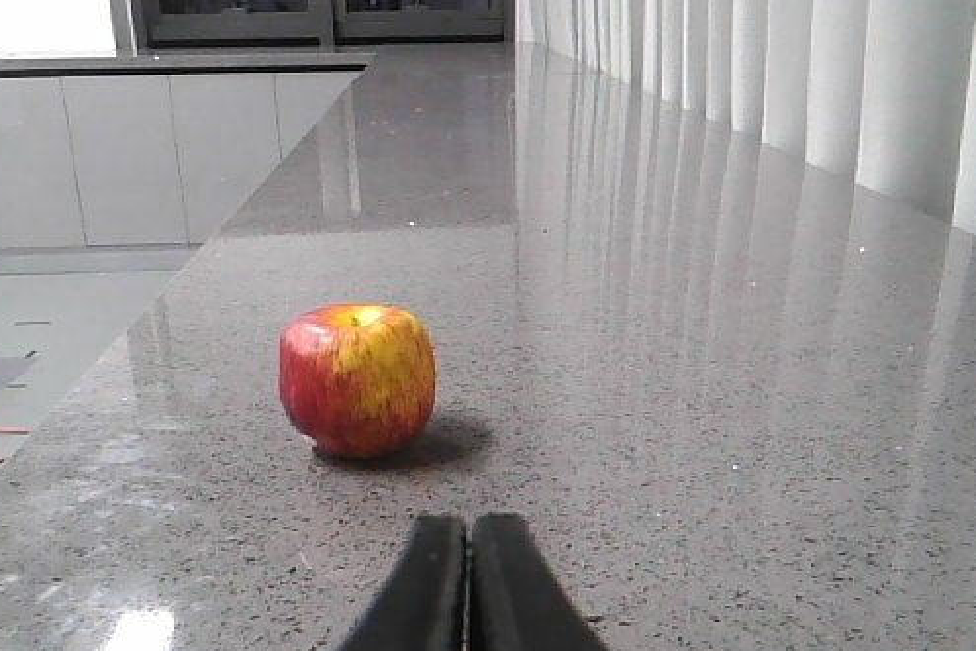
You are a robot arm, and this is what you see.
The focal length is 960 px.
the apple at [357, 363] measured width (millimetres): 69
